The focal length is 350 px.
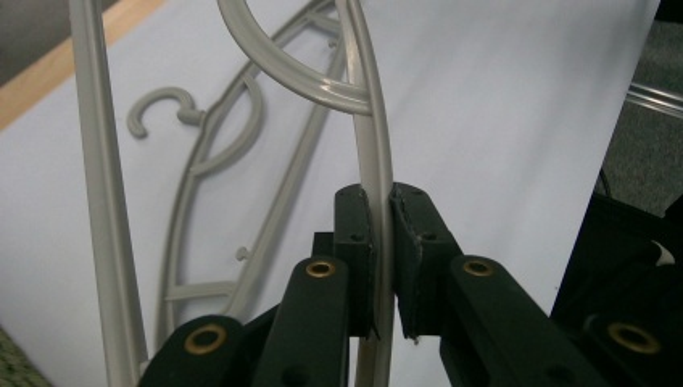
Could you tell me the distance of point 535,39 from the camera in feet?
1.141

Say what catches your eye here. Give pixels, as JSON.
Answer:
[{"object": "flat hanger", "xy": [224, 152]}, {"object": "raised hanger", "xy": [366, 128]}]

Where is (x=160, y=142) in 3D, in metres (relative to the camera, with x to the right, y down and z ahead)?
(-0.166, -0.046, 0.320)

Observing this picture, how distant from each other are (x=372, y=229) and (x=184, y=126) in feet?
0.952

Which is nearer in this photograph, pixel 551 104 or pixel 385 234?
pixel 385 234

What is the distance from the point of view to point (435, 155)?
292mm

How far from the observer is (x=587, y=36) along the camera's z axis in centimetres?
34.4

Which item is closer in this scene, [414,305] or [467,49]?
[414,305]

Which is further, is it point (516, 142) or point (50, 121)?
point (50, 121)

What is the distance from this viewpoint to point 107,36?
416mm

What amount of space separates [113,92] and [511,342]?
41.8cm

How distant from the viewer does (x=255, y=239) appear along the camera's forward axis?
0.268m

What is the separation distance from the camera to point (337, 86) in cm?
9.5

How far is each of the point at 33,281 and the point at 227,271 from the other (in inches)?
5.98

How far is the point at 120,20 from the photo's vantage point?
0.430 metres

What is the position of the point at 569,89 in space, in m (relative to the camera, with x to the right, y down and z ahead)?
(0.208, -0.094, 0.314)

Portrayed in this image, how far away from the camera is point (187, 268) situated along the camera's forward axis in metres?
0.260

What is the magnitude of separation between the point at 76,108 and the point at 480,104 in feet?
1.295
